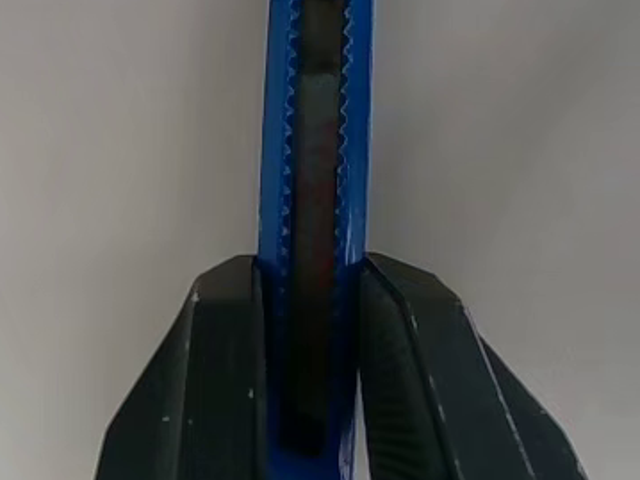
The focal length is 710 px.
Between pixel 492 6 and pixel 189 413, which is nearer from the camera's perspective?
pixel 189 413

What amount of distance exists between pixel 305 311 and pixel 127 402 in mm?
30

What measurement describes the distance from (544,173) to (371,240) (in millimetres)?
30

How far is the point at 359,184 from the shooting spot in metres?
0.094

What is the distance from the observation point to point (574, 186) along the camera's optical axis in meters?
0.116

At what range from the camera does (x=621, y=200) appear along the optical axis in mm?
115

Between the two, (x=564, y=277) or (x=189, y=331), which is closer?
(x=189, y=331)

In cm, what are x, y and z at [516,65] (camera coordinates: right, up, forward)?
(3.2, 2.9, 11.9)

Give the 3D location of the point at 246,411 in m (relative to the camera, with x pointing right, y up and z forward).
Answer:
(-0.007, -0.016, 0.064)

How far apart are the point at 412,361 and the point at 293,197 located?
0.107ft

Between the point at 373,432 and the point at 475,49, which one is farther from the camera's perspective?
the point at 475,49

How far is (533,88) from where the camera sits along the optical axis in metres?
0.119

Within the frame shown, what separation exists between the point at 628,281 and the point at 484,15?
0.163 ft

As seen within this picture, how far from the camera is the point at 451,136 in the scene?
0.119 meters

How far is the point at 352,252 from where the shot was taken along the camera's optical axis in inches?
3.62

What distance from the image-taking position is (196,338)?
0.071 metres

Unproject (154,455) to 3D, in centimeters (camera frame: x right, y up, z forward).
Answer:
(-1.5, -1.9, 6.3)

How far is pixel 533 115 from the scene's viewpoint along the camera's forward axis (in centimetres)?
11.8

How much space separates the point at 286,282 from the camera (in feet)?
0.301
